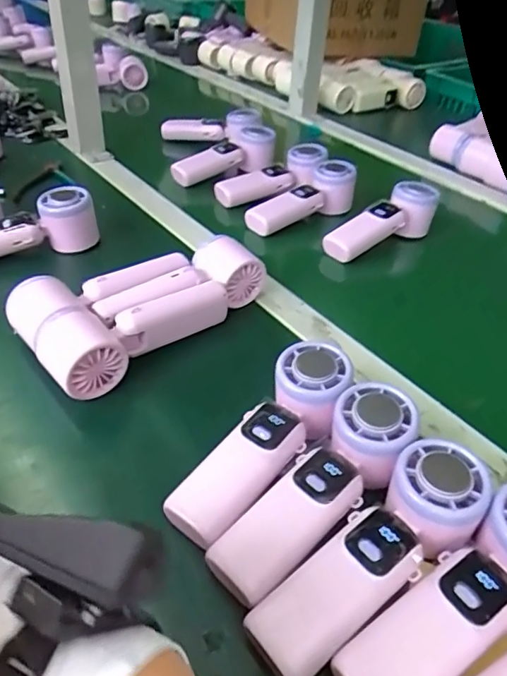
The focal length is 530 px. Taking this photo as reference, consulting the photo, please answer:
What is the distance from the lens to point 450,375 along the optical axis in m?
0.782

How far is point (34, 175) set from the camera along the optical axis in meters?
0.726

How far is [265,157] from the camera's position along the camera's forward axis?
0.780 metres

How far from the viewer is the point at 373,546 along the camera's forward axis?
298mm

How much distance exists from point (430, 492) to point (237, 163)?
598mm

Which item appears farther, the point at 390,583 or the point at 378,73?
the point at 378,73

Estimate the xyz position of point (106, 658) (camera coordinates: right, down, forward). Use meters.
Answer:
(-0.055, 0.119, 0.196)

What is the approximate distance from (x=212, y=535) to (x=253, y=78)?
44.90 inches

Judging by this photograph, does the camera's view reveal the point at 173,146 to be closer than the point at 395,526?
No

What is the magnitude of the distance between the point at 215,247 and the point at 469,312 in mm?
421

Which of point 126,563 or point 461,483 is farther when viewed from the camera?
point 461,483

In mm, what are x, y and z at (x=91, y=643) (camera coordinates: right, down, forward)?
(-62, 116, 201)

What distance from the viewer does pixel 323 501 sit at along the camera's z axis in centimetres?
32.3

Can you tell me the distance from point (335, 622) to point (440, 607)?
56mm

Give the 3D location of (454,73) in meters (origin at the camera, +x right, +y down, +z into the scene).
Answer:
(0.442, -0.583, 1.162)

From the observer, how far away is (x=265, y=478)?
0.342 meters

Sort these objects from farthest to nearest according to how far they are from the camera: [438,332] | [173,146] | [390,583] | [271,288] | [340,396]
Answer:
1. [173,146]
2. [438,332]
3. [271,288]
4. [340,396]
5. [390,583]

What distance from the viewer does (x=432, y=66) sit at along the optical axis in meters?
1.178

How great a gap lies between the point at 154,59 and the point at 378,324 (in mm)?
983

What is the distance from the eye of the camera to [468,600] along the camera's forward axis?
0.277 metres

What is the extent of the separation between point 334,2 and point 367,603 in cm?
111.2

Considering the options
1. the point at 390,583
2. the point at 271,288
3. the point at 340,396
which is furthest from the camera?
the point at 271,288

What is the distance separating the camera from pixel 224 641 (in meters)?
0.290
